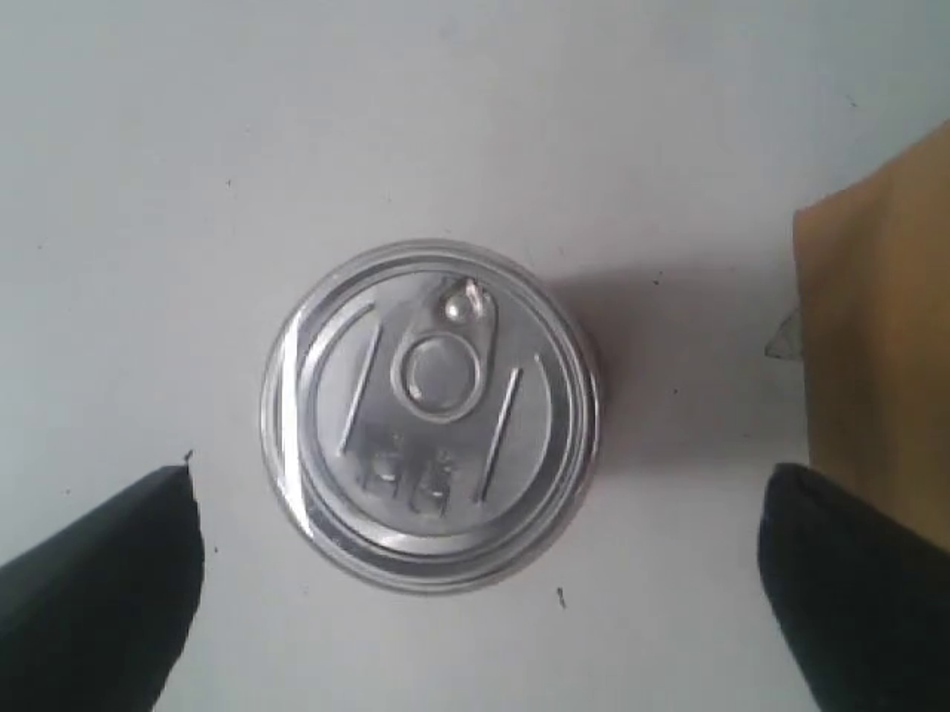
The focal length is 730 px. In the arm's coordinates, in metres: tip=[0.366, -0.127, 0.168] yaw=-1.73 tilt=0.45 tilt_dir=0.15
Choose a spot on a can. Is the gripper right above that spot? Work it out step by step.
Can: at (432, 417)
Going straight down, the gripper lands at: (503, 486)
Gap right in the image ≈ -0.015 m
Gap up in the image ≈ 0.014 m
Image right, in the arm's axes = (cos(yaw), sin(yaw)) = (cos(-1.73), sin(-1.73)) = (-0.159, -0.987)
Image up, in the arm's axes = (-sin(yaw), cos(yaw)) = (0.987, -0.159)
Move = gap right × image right + gap up × image up = -0.015 × (-0.159, -0.987) + 0.014 × (0.987, -0.159) = (0.016, 0.013) m
Goal = tip + move = (0.366, -0.127) + (0.016, 0.013) = (0.382, -0.114) m
Distance to move = √(0.016² + 0.013²) = 0.021 m
Lined up (within 0.02 m)? 0.021 ≥ 0.02, so no
